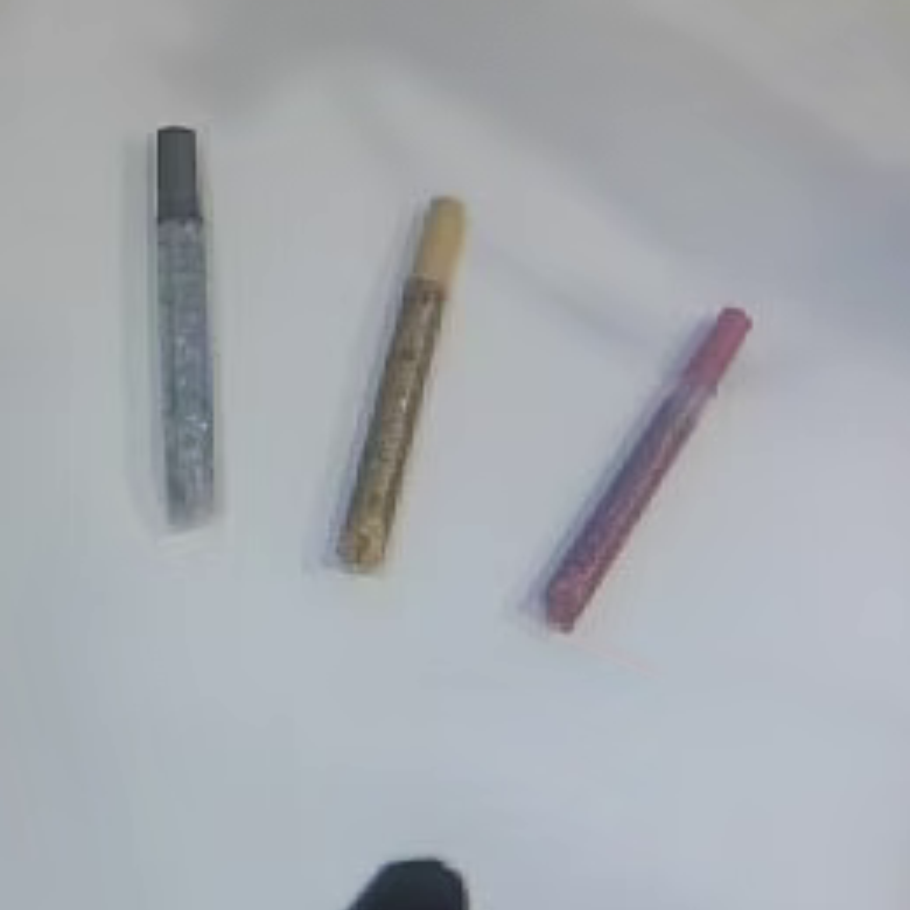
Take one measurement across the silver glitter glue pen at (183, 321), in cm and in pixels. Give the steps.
Physical size ≈ 12.8 cm
Edges: (175, 127), (193, 526)
Size in the image = √((193 - 175)² + (526 - 127)²) = 399 px
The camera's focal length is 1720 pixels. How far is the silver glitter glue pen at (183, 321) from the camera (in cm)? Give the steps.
Depth = focal length · physical size / size in the image = 1720 · 12.8 / 399 = 55.2 cm
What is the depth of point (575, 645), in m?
0.531
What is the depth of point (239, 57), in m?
0.564
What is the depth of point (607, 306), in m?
0.575
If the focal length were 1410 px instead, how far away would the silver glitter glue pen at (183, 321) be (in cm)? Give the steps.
Depth = focal length · physical size / size in the image = 1410 · 12.8 / 399 = 45.2 cm
